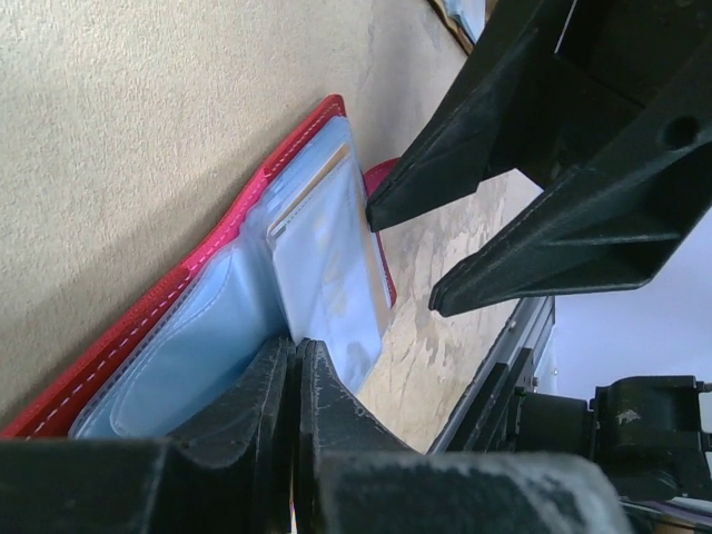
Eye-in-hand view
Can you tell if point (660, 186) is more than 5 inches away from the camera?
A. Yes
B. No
A
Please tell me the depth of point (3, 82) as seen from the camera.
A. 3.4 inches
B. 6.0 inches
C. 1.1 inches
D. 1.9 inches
A
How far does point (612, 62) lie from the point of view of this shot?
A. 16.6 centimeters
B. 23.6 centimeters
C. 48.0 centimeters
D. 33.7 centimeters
A
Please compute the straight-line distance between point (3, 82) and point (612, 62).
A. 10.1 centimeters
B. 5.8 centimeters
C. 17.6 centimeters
C
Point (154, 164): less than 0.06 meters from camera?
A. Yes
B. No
B
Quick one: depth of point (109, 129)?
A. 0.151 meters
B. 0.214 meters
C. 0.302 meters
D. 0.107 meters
D
